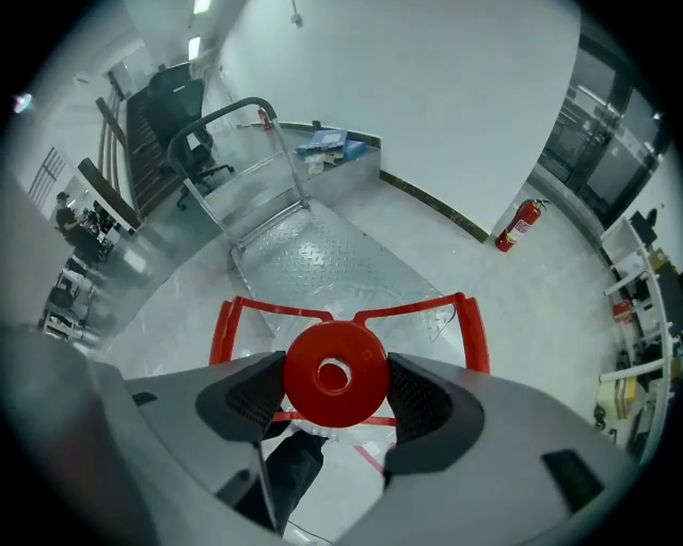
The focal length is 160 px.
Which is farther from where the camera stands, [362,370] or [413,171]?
[413,171]

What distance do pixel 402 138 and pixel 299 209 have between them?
933 millimetres

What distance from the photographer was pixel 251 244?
0.867 metres

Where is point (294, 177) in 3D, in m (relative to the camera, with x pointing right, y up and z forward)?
(-0.270, 0.556, 0.814)

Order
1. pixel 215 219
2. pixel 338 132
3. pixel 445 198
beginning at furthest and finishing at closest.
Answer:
pixel 338 132 > pixel 445 198 > pixel 215 219

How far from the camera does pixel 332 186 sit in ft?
3.628

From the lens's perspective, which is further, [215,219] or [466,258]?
[466,258]

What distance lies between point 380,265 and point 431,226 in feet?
2.148

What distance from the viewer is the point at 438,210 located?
111.8 centimetres

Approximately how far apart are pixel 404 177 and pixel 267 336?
1.508 meters

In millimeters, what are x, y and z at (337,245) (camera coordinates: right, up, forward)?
(-20, 148, 791)

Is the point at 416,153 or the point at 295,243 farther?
the point at 416,153

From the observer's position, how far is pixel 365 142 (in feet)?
3.891

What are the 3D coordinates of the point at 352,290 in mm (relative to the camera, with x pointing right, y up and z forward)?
(45, -63, 671)

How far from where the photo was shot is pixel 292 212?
3.125ft

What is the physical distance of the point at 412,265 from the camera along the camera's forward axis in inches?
36.13

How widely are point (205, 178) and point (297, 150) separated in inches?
37.62

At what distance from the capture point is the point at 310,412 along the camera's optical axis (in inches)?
2.83

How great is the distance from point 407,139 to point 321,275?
1161mm

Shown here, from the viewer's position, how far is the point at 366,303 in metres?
0.638

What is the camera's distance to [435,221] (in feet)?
3.527

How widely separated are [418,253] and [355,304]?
0.587m

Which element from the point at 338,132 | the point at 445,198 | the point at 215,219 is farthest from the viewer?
the point at 338,132
